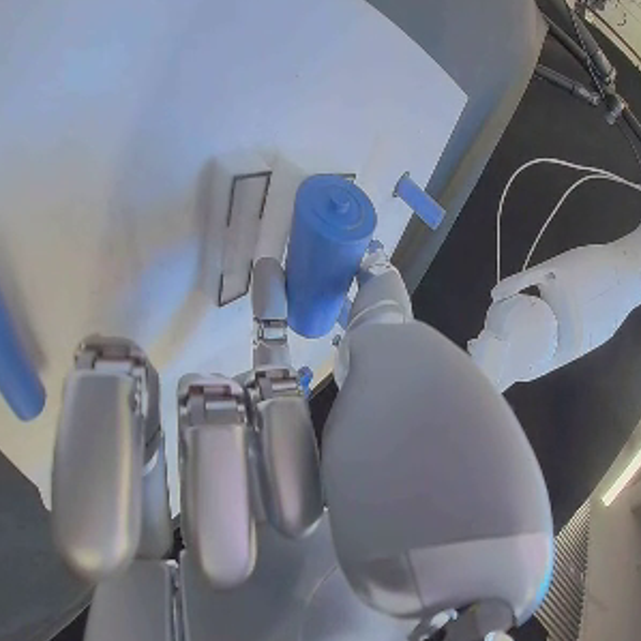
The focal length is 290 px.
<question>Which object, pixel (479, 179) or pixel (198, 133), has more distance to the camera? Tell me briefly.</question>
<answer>Looks like pixel (479, 179).</answer>
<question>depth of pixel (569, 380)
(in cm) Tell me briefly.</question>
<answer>Somewhere near 63.8 centimetres.</answer>
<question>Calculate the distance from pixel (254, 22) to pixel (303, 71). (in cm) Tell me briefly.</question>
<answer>I'd say 3.2 centimetres.</answer>
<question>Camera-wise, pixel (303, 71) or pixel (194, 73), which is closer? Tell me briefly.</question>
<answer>It looks like pixel (194, 73) is nearer.</answer>
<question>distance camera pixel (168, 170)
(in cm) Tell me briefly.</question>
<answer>Depth: 9.0 centimetres.</answer>
